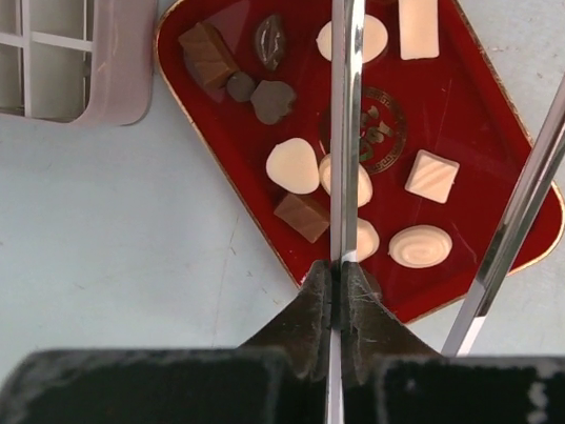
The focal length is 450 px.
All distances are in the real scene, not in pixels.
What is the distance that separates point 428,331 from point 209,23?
24.5 centimetres

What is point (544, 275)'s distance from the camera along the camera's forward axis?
27.2cm

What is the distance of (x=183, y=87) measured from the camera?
29.1 cm

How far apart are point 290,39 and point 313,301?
0.215 metres

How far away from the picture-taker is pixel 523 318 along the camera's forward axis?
0.281 meters

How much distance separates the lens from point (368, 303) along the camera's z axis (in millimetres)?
101

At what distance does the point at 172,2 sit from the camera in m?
0.297

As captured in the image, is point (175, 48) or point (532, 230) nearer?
point (532, 230)

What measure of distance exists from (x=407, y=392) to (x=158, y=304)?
33.7 cm

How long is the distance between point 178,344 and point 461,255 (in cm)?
21.8

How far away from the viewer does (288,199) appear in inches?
11.25

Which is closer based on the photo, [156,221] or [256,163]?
[256,163]

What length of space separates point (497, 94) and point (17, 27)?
302 millimetres

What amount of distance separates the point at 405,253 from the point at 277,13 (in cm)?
16.7

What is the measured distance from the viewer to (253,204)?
292mm

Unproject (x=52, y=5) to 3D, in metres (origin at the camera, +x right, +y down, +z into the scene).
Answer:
(-0.130, -0.117, 0.276)

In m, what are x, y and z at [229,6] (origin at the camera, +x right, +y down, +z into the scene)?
(-0.031, -0.126, 0.284)

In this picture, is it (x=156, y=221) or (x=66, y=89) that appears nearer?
(x=66, y=89)

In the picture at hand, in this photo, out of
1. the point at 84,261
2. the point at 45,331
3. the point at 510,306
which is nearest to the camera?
the point at 510,306

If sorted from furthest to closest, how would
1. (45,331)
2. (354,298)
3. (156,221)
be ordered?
1. (45,331)
2. (156,221)
3. (354,298)

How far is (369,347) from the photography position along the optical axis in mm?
77

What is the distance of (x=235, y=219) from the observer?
1.043 feet

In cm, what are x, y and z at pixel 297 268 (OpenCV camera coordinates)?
(1.0, 3.7, 29.7)
